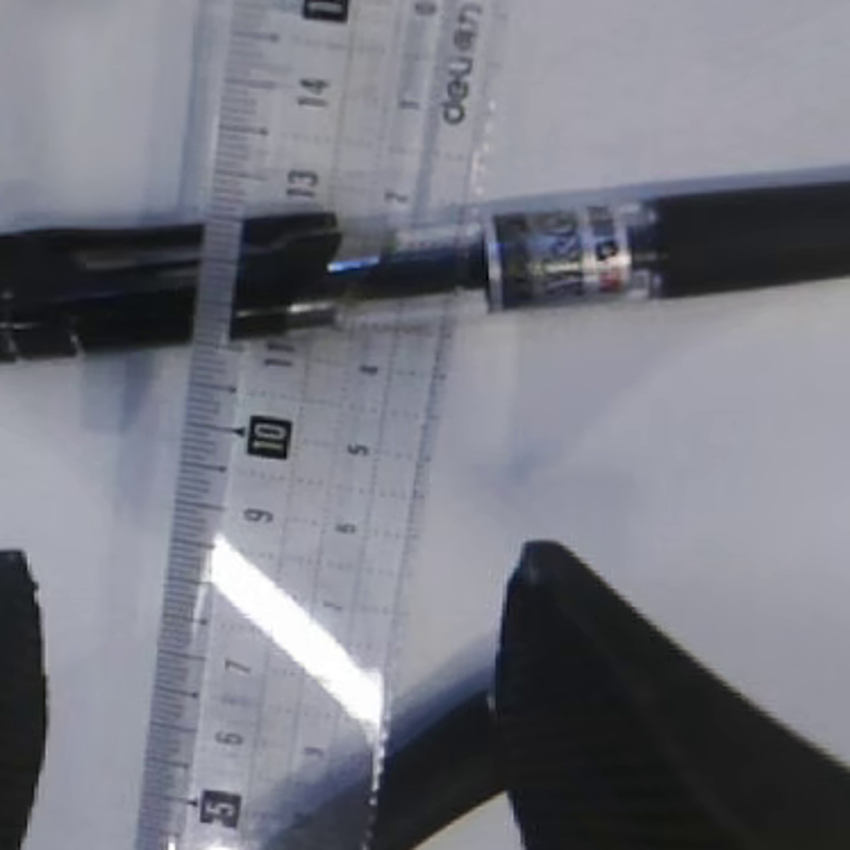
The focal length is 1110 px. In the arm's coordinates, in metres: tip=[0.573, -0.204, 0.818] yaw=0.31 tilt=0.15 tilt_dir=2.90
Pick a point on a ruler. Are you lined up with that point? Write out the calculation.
Ruler: at (305, 435)
Spot straight below the gripper: (273, 519)
Offset right in the image ≈ 0.003 m
Offset up in the image ≈ 0.010 m
Image right, in the arm's axes = (cos(yaw), sin(yaw)) = (cos(0.31), sin(0.31)) = (0.952, 0.305)
Image up, in the arm's axes = (-sin(yaw), cos(yaw)) = (-0.305, 0.952)
Move = offset right * image right + offset up * image up = 0.003 * (0.952, 0.305) + 0.010 * (-0.305, 0.952) = (0.000, 0.010) m
Goal = tip + move = (0.573, -0.204) + (0.000, 0.010) = (0.573, -0.194) m
Distance to move = sqrt(0.000^2 + 0.010^2) = 0.010 m
Lined up (within 0.02 m)? 0.010 < 0.02, so yes
